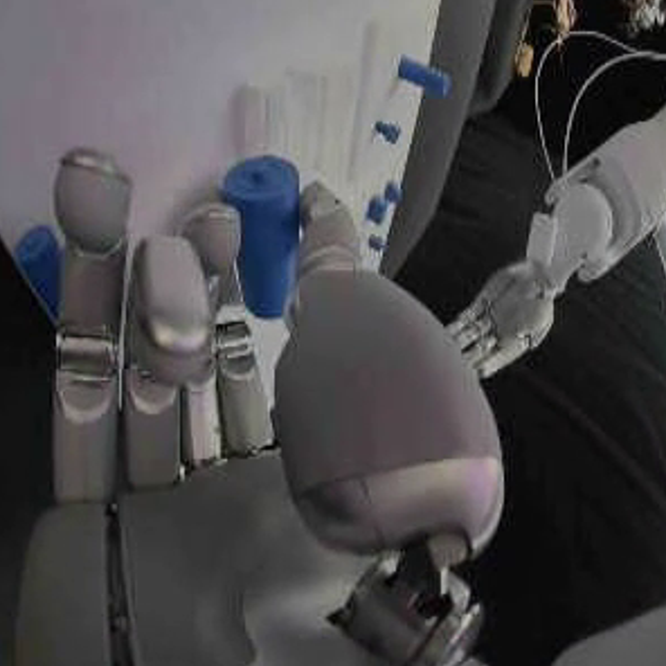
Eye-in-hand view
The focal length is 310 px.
[request] I want to know how far the surface at (113,100) is from the camera.
[reply] approx. 6.8 cm
[request] Tell me how far it is between the surface at (392,109) and the surface at (534,397).
[reply] approx. 104.9 cm
[request] Figure out the depth difference between the surface at (392,109) and the closer surface at (91,95)
[reply] approx. 17.7 cm
[request] Which is farther from the spot the photo was taken from, the surface at (226,43) or the surface at (534,397)?
[reply] the surface at (534,397)
[request] depth from camera for the surface at (428,57)
[reply] approx. 26.1 cm
[request] If you stretched a string from the surface at (55,160) straight to the surface at (226,43), how long would it be?
[reply] approx. 7.5 cm
[request] So how far away from us is the surface at (55,160) in this picture?
[reply] approx. 6.3 cm
[request] how far between the surface at (428,57) and the surface at (113,100)
[reply] approx. 31.2 cm
